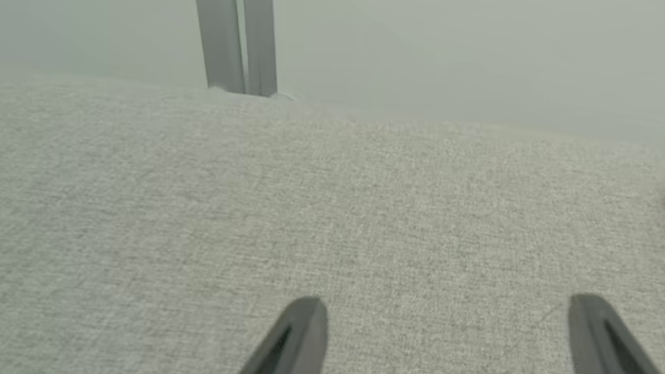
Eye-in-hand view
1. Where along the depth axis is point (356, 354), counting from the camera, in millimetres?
Close to 181 mm.
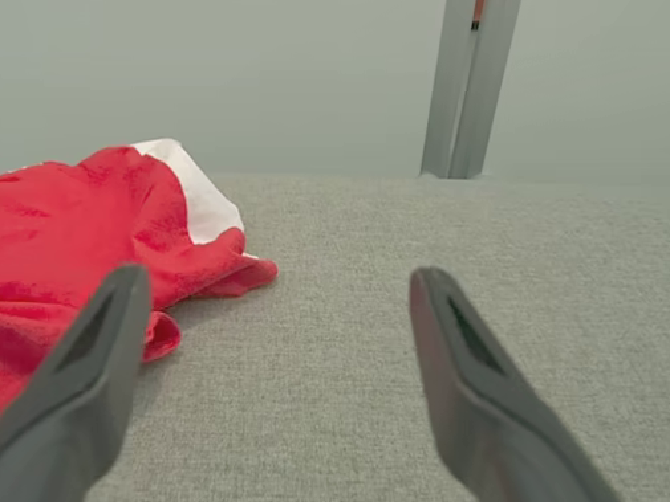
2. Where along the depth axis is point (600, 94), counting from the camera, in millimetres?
Close to 767 mm.
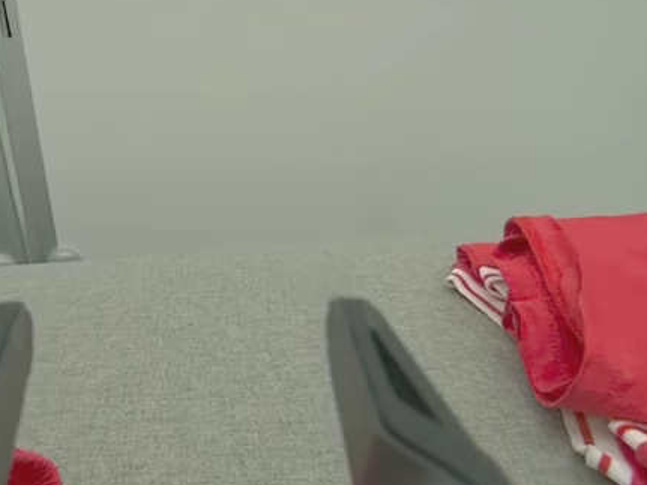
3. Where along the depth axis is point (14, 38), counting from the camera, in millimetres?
Close to 663 mm.
